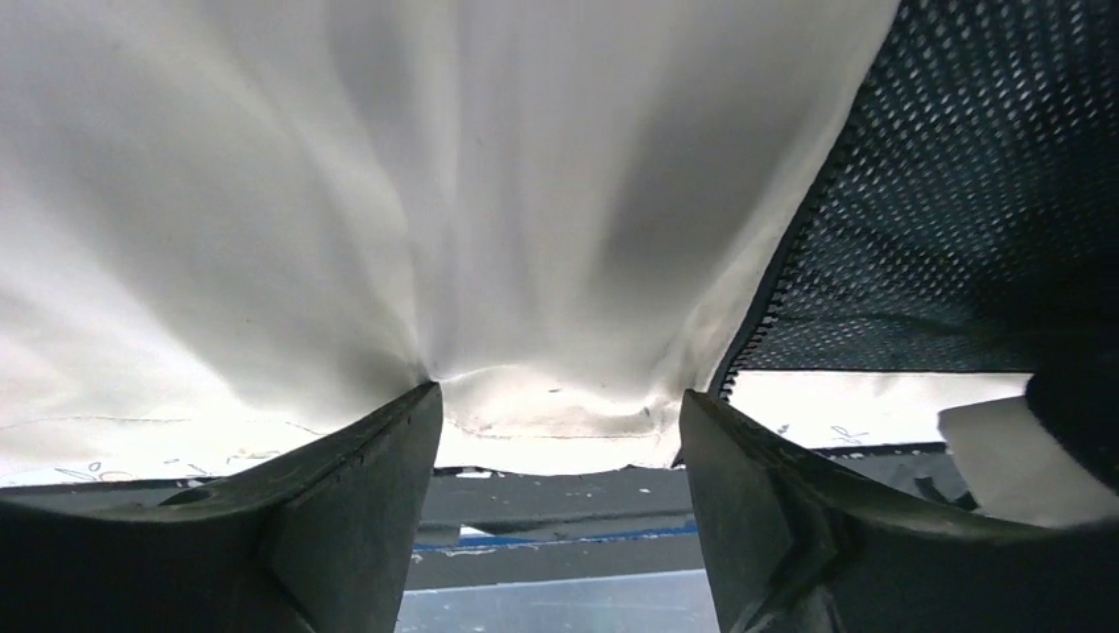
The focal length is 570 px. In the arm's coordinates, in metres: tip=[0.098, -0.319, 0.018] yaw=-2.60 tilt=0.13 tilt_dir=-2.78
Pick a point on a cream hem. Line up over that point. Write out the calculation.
Cream hem: pixel (554, 422)
Going straight down, the gripper lands at: (553, 391)
Gap right in the picture ≈ 0.000 m
Gap up in the picture ≈ -0.017 m
Picture right, in the arm's axes = (cos(yaw), sin(yaw)) = (cos(-2.60), sin(-2.60)) = (-0.857, -0.516)
Picture up, in the arm's axes = (-sin(yaw), cos(yaw)) = (0.516, -0.857)
Move = gap right × picture right + gap up × picture up = 0.000 × (-0.857, -0.516) + (-0.017) × (0.516, -0.857) = (-0.009, 0.015) m
New position = tip + move = (0.098, -0.319) + (-0.009, 0.015) = (0.089, -0.304) m
Length of the move = √((-0.009)² + 0.015²) = 0.017 m
Lined up to begin with (within 0.02 m)? 0.017 < 0.02, so yes
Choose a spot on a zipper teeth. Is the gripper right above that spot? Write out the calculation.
Zipper teeth: pixel (780, 282)
Going straight down, the gripper lands at: (553, 391)
Gap right in the picture ≈ 0.051 m
Gap up in the picture ≈ 0.036 m
Picture right, in the arm's axes = (cos(yaw), sin(yaw)) = (cos(-2.60), sin(-2.60)) = (-0.857, -0.516)
Picture up, in the arm's axes = (-sin(yaw), cos(yaw)) = (0.516, -0.857)
Move = gap right × picture right + gap up × picture up = 0.051 × (-0.857, -0.516) + 0.036 × (0.516, -0.857) = (-0.025, -0.057) m
New position = tip + move = (0.098, -0.319) + (-0.025, -0.057) = (0.073, -0.376) m
Length of the move = √((-0.025)² + (-0.057)²) = 0.062 m
Lined up (within 0.02 m)? 0.062 ≥ 0.02, so no
